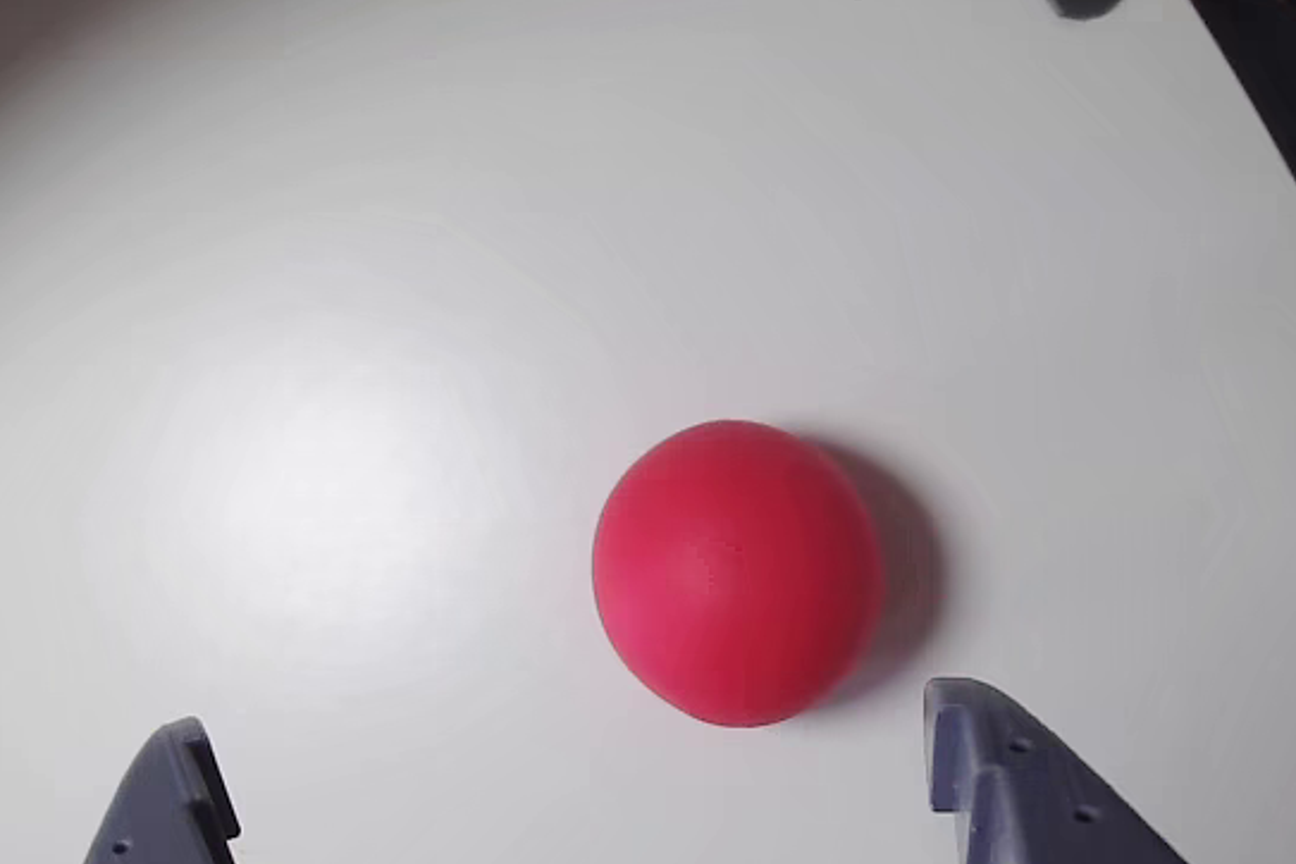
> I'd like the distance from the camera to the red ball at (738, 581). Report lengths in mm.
247 mm.
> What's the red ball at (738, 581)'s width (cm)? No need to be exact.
6 cm.
